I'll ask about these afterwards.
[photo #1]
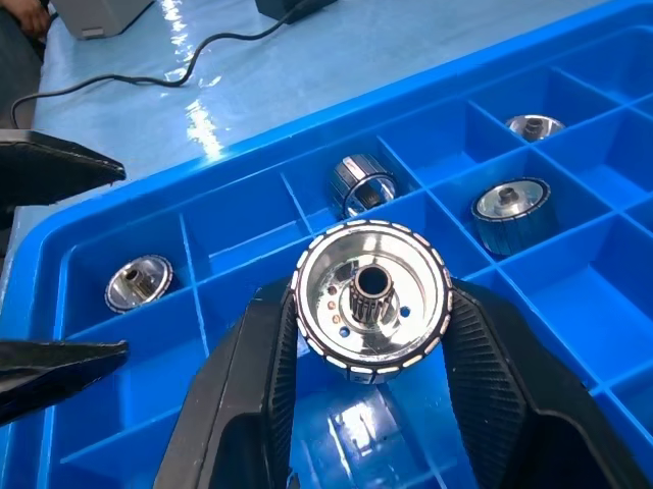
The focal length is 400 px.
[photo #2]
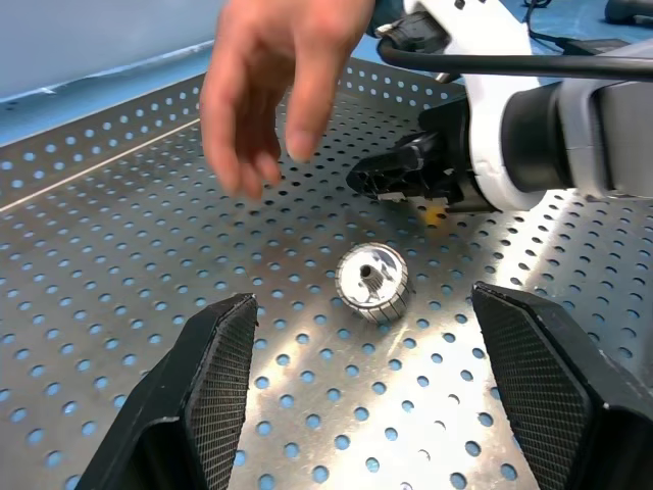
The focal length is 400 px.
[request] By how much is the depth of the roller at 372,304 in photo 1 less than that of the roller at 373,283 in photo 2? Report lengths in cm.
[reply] 13.1
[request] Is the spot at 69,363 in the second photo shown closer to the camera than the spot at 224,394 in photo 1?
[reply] No.
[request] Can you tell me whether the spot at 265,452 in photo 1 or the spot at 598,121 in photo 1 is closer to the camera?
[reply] spot at 265,452 in photo 1
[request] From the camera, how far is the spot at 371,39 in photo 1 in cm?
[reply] 38.9
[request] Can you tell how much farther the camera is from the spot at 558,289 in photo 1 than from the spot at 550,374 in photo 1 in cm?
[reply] 11.2
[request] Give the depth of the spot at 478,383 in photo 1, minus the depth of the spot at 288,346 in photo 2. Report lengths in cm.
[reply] -13.5
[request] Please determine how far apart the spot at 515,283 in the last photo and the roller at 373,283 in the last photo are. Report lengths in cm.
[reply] 9.0
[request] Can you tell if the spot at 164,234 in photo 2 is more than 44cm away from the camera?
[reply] No.
